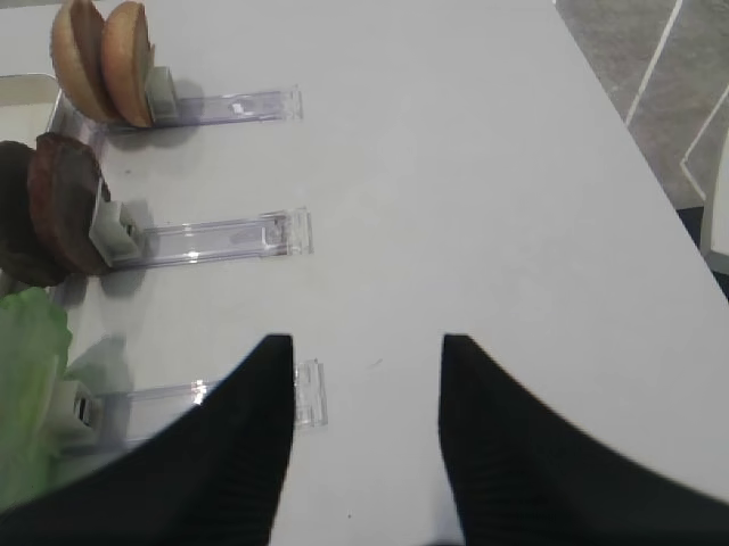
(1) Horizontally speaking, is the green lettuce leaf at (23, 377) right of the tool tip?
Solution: No
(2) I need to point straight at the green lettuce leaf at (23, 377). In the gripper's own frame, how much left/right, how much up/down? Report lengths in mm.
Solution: 164 mm left, then 79 mm down
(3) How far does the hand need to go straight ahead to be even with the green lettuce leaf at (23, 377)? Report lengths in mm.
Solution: Around 131 mm
